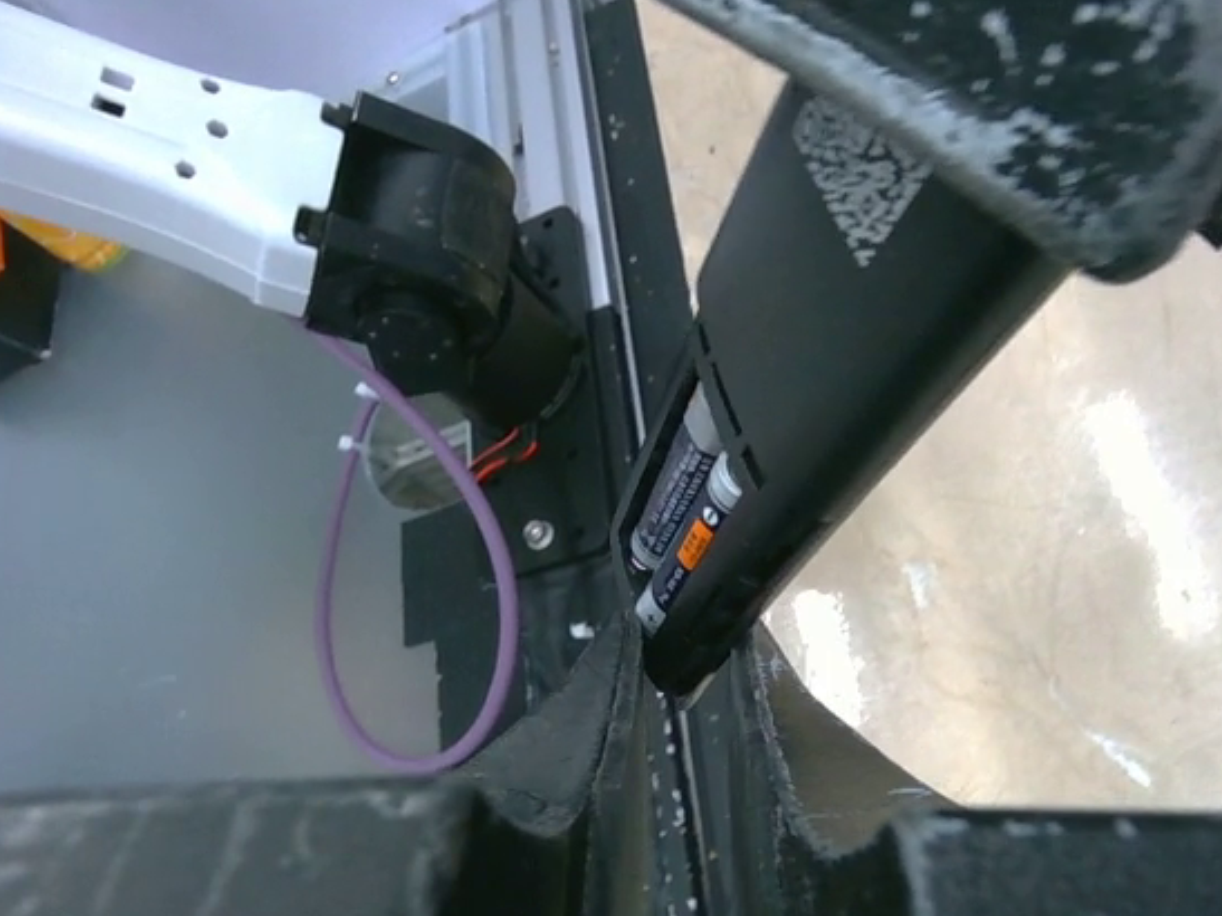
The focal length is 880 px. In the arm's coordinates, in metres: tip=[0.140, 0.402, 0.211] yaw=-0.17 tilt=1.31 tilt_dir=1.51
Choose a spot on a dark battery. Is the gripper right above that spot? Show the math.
Dark battery: at (720, 497)
Going straight down, the gripper lands at: (692, 633)
Offset right in the picture ≈ 0.021 m
Offset up in the picture ≈ 0.005 m
Picture right, in the arm's axes = (cos(yaw), sin(yaw)) = (cos(-0.17), sin(-0.17)) = (0.986, -0.169)
Picture up, in the arm's axes = (-sin(yaw), cos(yaw)) = (0.169, 0.986)
Move = offset right × picture right + offset up × picture up = 0.021 × (0.986, -0.169) + 0.005 × (0.169, 0.986) = (0.022, 0.001) m
Goal = tip + move = (0.140, 0.402) + (0.022, 0.001) = (0.162, 0.403) m
Length of the move = √(0.022² + 0.001²) = 0.022 m
Lined up (within 0.02 m)? 0.022 ≥ 0.02, so no
